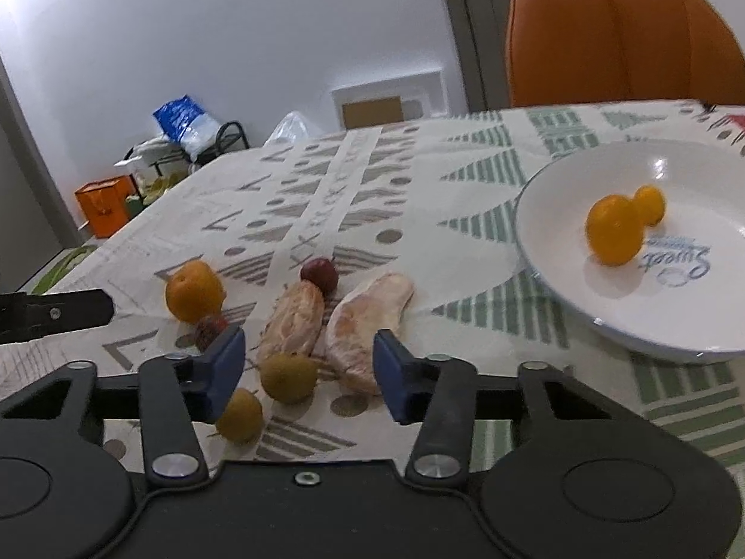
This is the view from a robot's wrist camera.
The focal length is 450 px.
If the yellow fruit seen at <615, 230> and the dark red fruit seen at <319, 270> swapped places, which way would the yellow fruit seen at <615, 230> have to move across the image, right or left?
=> Left.
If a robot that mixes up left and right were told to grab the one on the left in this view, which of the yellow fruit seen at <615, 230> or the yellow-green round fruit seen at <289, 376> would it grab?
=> The yellow fruit.
